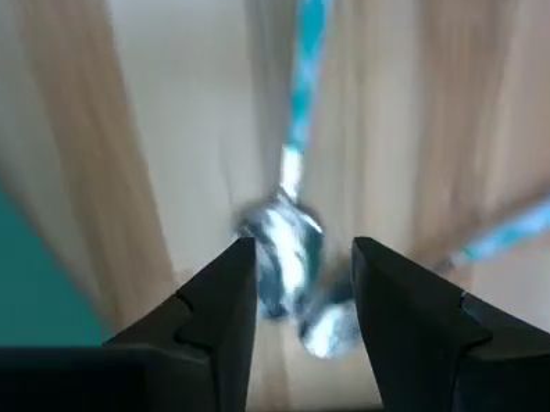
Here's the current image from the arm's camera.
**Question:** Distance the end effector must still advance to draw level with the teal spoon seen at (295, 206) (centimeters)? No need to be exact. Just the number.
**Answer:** 7

